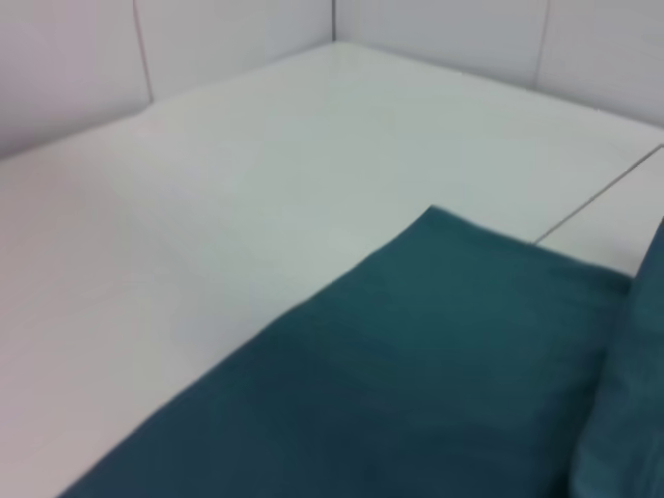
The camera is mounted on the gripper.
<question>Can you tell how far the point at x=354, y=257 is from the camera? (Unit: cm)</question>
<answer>~59.1 centimeters</answer>
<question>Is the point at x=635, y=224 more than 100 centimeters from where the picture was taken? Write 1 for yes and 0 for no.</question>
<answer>0</answer>
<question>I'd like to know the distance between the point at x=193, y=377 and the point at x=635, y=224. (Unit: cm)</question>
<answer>~44.3 centimeters</answer>
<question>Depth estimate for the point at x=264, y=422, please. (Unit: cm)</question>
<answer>~43.7 centimeters</answer>
